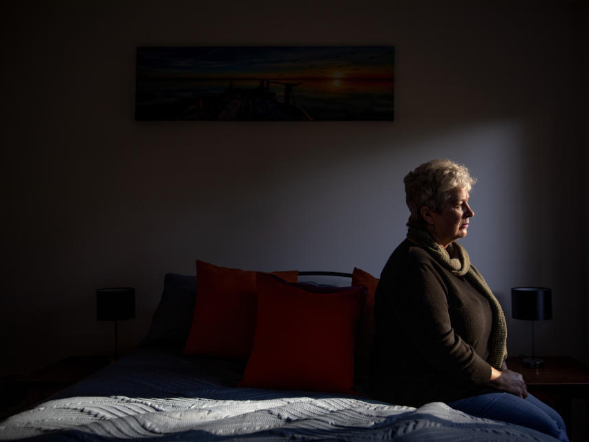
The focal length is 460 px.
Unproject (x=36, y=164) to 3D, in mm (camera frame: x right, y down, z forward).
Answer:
(-1702, -372, 3123)

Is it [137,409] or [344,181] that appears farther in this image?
[344,181]

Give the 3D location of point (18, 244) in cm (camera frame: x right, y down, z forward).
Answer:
(-182, 15, 312)

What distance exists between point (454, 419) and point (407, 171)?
191 cm

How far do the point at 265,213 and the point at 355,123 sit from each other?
2.77ft

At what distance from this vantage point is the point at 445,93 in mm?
3038

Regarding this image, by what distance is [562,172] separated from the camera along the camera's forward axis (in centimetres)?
299

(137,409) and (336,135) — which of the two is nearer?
(137,409)

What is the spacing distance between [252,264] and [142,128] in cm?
116

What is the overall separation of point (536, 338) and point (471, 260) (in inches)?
25.7

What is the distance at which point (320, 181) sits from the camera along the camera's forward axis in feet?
10.0

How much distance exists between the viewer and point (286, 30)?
3.10 meters

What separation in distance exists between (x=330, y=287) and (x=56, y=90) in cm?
229

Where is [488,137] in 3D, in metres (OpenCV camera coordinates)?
(1.28, -0.55, 3.02)

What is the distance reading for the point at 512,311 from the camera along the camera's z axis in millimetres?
2684

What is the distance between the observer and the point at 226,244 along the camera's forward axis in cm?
308

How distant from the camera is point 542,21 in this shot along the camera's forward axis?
3020mm

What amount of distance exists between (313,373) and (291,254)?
1208 millimetres

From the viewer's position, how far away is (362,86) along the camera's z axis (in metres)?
3.04

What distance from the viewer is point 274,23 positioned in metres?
3.10
